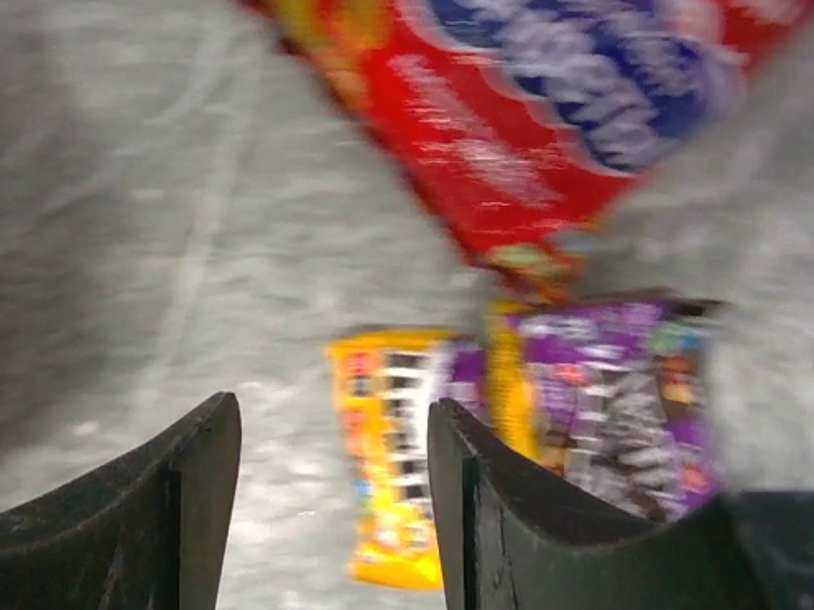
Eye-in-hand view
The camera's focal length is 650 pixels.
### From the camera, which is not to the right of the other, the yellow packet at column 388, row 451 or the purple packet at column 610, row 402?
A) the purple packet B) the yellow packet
B

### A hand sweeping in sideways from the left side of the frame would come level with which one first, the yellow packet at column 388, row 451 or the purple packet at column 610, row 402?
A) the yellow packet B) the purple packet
A

